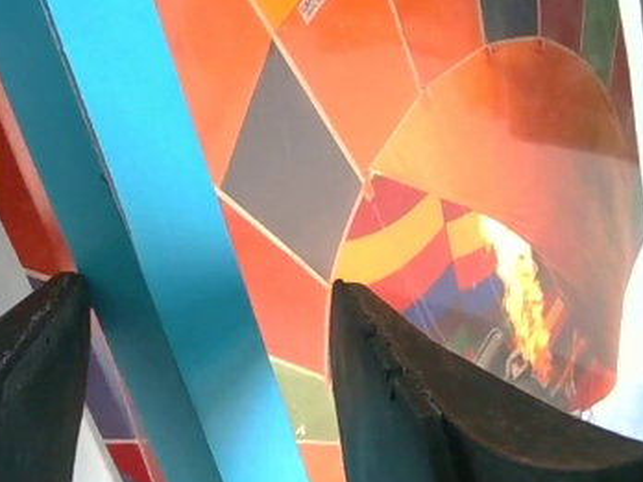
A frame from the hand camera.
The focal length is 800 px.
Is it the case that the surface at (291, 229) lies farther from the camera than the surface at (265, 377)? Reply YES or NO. YES
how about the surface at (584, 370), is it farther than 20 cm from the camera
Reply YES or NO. YES
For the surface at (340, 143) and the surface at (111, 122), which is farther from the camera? surface at (340, 143)
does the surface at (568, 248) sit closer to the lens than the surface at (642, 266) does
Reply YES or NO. YES
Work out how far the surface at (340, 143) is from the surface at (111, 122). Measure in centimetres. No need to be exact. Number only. 11
